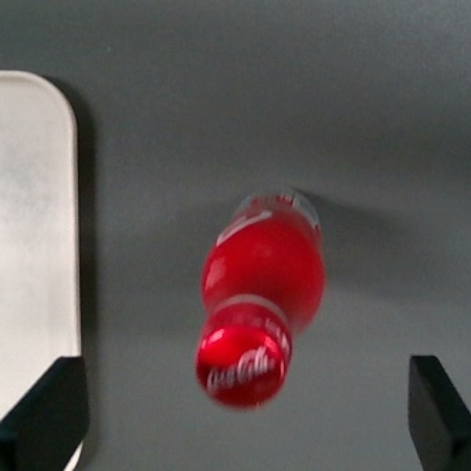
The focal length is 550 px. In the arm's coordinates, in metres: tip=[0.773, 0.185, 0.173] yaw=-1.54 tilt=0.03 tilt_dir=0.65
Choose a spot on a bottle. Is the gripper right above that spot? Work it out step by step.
Bottle: at (261, 284)
Going straight down, the gripper lands at: (241, 367)
Offset right in the image ≈ 0.004 m
Offset up in the image ≈ 0.013 m
Image right, in the arm's axes = (cos(yaw), sin(yaw)) = (cos(-1.54), sin(-1.54)) = (0.031, -1.000)
Image up, in the arm's axes = (-sin(yaw), cos(yaw)) = (1.000, 0.031)
Move = offset right × image right + offset up × image up = 0.004 × (0.031, -1.000) + 0.013 × (1.000, 0.031) = (0.013, -0.004) m
Target = tip + move = (0.773, 0.185) + (0.013, -0.004) = (0.786, 0.181) m
Distance to move = √(0.013² + (-0.004)²) = 0.014 m
Lined up (within 0.02 m)? 0.014 < 0.02, so yes
